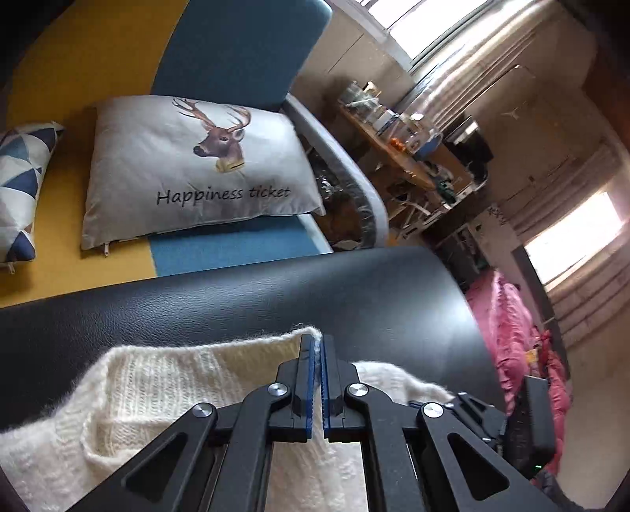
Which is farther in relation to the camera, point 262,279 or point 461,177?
point 461,177

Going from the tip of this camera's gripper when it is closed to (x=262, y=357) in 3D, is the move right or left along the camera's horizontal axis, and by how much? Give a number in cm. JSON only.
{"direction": "left", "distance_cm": 3.2}

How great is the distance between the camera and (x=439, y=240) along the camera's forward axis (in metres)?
2.36

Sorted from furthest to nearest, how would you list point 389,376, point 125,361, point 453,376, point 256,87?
1. point 256,87
2. point 453,376
3. point 389,376
4. point 125,361

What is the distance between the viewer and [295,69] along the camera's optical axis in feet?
1.58

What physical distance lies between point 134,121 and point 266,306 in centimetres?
40.0

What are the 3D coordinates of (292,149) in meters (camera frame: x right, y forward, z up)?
(-0.050, 0.505, 0.293)

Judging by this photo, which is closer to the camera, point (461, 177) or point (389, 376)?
point (389, 376)

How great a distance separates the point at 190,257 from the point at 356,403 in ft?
1.26

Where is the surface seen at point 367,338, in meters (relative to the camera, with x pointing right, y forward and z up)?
(0.056, 0.247, -0.065)

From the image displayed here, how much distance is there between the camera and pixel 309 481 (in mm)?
120

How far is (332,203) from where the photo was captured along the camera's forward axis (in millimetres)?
1044

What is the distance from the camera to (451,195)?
1.40 metres

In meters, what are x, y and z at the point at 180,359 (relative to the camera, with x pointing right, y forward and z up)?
(-0.080, 0.124, -0.050)

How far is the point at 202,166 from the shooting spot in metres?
0.35

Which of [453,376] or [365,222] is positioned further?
[365,222]

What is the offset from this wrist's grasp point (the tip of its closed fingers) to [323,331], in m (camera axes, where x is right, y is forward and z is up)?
(0.009, 0.088, -0.016)

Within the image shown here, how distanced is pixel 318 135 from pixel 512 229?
2.49 meters

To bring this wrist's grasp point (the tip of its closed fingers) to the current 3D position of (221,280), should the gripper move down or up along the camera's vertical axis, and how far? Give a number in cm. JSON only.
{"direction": "up", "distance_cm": 3.2}

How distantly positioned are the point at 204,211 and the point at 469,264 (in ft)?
8.13

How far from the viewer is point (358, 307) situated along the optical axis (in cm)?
26.6

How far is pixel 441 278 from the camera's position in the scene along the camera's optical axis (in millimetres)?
484

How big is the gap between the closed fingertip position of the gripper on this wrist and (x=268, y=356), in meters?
0.04

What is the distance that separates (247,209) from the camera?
45.5 centimetres

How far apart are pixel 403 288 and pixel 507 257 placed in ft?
8.24

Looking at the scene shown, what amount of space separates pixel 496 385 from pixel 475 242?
7.001 ft

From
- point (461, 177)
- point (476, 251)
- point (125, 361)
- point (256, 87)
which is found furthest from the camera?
point (476, 251)
